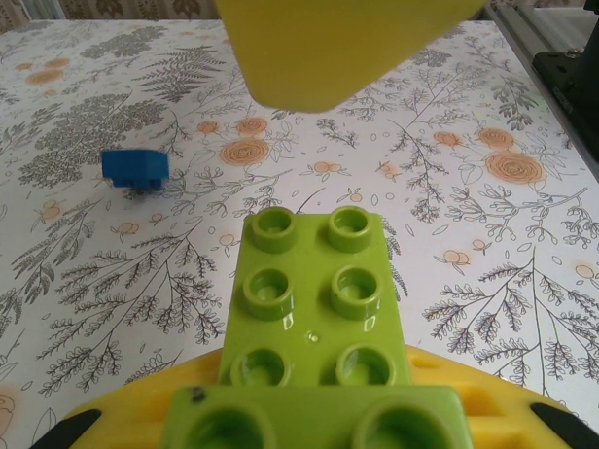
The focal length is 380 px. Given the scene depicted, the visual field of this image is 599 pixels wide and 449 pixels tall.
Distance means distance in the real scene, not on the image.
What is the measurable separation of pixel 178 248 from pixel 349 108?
0.205 metres

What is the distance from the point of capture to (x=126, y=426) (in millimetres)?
59

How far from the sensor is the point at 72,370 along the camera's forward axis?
0.176m

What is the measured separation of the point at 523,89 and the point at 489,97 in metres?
0.040

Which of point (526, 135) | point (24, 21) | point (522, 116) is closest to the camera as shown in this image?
point (526, 135)

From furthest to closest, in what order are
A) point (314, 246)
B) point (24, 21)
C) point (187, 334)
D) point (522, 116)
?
point (24, 21), point (522, 116), point (187, 334), point (314, 246)

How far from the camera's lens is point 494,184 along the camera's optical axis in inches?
10.17

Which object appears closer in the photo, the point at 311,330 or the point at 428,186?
the point at 311,330

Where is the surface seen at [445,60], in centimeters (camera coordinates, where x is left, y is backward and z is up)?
(-16.2, -41.5, 18.2)

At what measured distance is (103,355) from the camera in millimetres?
181

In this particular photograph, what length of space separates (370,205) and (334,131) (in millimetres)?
98

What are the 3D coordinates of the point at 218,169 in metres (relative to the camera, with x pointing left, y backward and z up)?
(0.061, -0.287, 0.041)

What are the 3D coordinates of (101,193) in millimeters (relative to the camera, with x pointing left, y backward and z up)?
(142, -273, 22)

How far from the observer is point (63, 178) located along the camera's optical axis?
290mm

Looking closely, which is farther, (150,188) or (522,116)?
(522,116)

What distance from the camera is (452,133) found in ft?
1.007

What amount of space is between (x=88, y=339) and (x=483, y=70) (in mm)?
424

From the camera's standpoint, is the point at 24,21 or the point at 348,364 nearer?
the point at 348,364

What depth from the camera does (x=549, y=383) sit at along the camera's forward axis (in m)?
0.159

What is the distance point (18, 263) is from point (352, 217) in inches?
9.15

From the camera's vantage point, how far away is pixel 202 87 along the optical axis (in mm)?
395

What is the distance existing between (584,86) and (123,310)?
0.386 meters

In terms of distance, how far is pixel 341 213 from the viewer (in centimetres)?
8.2
